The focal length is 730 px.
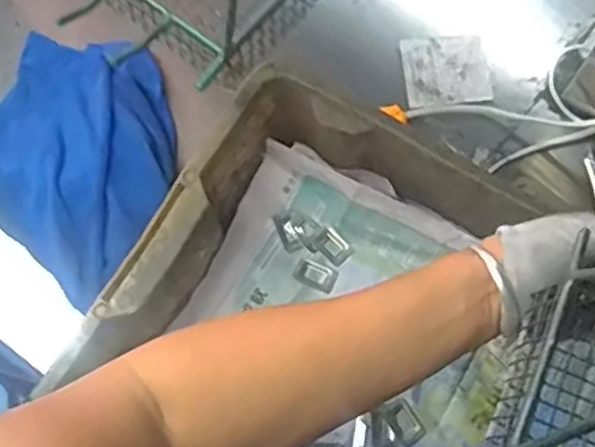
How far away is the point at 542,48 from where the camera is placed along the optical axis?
2.647 ft

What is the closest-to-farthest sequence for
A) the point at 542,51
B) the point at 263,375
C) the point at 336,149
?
1. the point at 263,375
2. the point at 336,149
3. the point at 542,51

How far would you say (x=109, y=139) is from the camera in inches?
28.59

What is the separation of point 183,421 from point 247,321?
0.212ft

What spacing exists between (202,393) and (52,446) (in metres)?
0.088

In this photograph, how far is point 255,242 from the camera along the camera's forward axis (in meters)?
0.706

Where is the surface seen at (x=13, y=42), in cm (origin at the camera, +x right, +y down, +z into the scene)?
(-30.6, -19.4, 82.2)

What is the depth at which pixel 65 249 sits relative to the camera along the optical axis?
70.7 cm

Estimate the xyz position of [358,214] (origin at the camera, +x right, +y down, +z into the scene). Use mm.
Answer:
(59, -8, 698)

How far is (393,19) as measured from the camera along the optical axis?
0.832m

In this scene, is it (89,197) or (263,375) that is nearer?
(263,375)

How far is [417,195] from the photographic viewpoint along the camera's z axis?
2.195 feet

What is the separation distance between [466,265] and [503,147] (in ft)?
1.266

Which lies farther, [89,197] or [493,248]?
[89,197]

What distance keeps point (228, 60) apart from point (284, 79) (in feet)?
0.574

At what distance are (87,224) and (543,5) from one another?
21.72 inches

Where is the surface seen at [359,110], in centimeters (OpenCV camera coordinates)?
(5.3, -9.5, 62.6)

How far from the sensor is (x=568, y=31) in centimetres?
81.3

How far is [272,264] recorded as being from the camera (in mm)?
696

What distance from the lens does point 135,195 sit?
720 millimetres

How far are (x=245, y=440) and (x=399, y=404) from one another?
0.313m

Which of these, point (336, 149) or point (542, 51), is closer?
point (336, 149)

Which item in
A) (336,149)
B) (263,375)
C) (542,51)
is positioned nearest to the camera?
(263,375)
